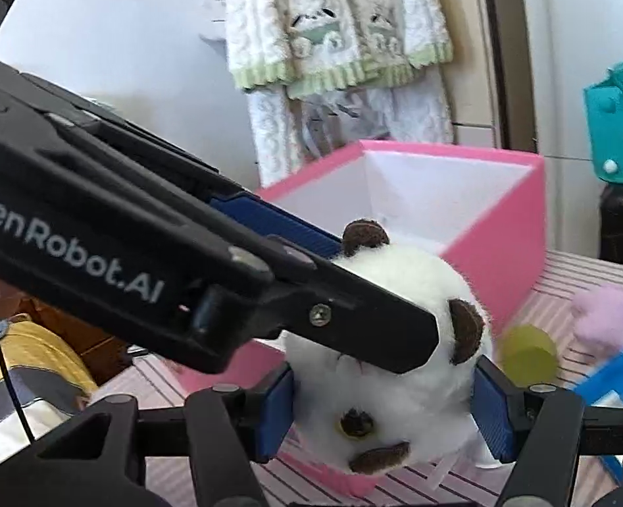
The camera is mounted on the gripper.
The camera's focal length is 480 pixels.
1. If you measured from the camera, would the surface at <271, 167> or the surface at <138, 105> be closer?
Comparing the surface at <271, 167> with the surface at <138, 105>, the nearer to the camera is the surface at <271, 167>.
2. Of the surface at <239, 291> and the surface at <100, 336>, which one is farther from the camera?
Ranking the surface at <100, 336> and the surface at <239, 291> by depth, the farther comes out as the surface at <100, 336>.
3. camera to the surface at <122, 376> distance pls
In camera coordinates, the surface at <122, 376> has a depth of 41.2 cm.
